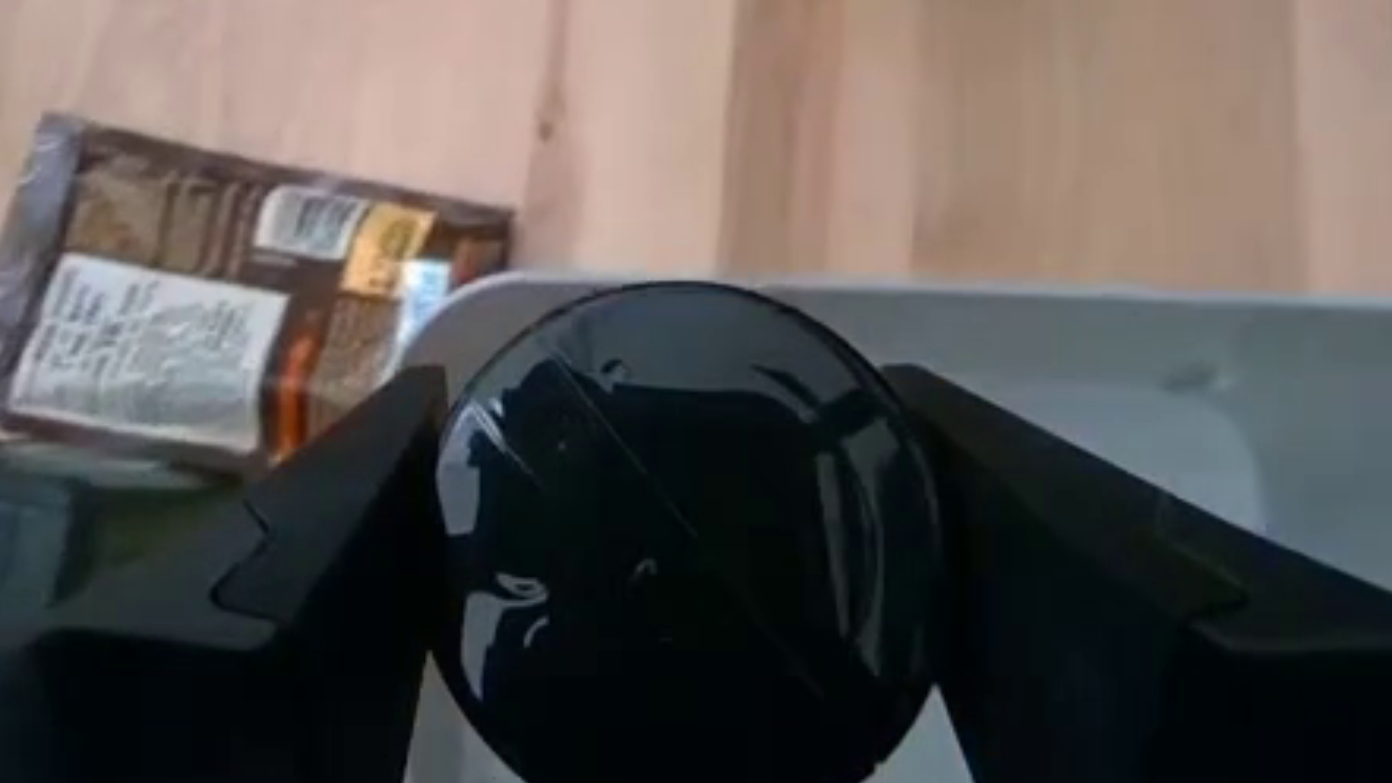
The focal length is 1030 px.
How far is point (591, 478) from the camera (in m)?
0.081
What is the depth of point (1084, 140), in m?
0.251
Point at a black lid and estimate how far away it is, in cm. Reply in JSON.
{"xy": [689, 506], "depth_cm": 8.0}
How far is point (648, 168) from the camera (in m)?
0.254
